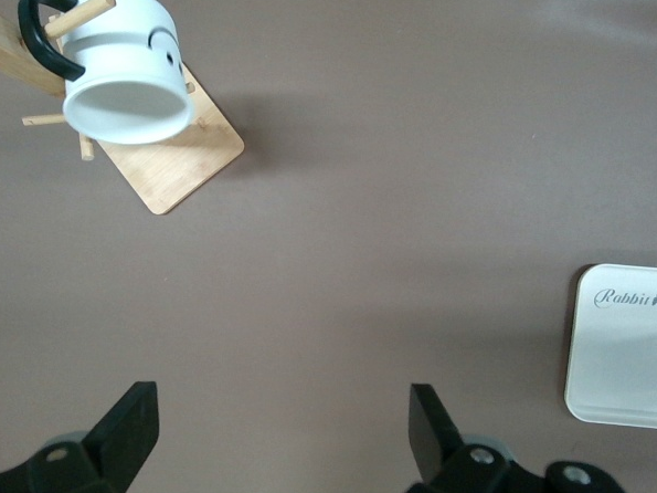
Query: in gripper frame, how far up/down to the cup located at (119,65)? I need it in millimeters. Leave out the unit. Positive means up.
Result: 175
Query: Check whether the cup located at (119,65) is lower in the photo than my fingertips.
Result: no
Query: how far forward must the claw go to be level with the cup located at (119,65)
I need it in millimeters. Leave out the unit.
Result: 150
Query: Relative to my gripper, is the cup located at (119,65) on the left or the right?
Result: left
